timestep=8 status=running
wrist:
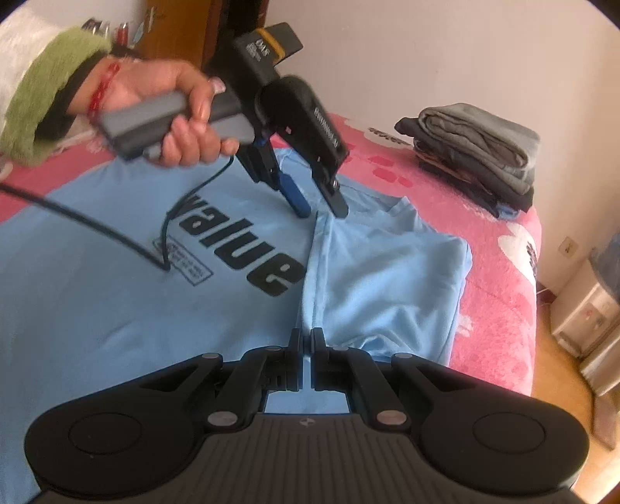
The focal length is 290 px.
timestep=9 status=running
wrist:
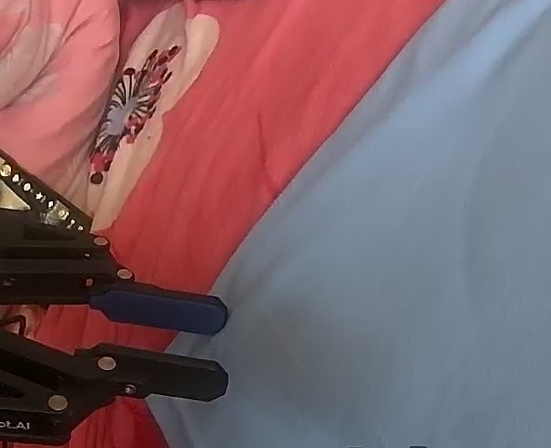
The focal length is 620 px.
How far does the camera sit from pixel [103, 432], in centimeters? 32.5 cm
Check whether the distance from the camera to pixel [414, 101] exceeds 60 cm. no
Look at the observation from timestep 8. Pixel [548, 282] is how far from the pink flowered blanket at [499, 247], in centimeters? 126.0 cm
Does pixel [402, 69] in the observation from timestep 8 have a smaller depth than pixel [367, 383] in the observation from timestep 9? no
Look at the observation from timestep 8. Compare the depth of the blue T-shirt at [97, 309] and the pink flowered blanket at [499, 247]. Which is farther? the pink flowered blanket
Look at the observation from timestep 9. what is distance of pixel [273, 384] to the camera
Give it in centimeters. 24.3 cm
